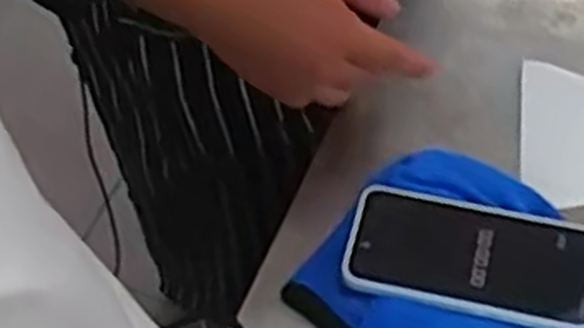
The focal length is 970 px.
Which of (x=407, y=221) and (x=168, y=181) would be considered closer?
(x=407, y=221)

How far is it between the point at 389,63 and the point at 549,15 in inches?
8.21

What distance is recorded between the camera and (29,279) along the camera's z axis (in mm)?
307

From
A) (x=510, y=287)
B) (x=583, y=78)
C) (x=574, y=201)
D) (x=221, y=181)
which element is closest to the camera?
(x=510, y=287)

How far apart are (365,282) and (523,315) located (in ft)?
0.316

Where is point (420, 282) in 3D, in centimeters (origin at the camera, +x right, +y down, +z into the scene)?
(7.8, 7.2, 58.7)

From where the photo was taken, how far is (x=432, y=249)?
0.604 metres

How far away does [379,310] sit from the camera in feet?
1.924

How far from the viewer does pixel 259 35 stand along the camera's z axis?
61.1 centimetres

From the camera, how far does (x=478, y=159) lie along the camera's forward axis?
0.668 m

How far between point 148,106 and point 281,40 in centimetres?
22.8

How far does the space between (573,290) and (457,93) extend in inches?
7.28

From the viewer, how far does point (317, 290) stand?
1.992 feet

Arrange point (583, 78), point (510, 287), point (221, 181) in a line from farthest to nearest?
point (221, 181)
point (583, 78)
point (510, 287)

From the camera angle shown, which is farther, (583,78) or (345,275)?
(583,78)

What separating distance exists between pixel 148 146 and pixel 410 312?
0.343 m

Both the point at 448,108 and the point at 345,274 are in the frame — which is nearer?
the point at 345,274

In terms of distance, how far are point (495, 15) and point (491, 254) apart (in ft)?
0.872

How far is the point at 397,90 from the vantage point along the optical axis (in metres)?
0.705

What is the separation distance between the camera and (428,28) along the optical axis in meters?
0.800

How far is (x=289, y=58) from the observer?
0.624 meters

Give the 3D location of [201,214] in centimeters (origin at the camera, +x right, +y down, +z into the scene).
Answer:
(-8.3, 4.6, 89.6)

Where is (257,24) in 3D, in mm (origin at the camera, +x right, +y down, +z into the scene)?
(-21, -87, 608)
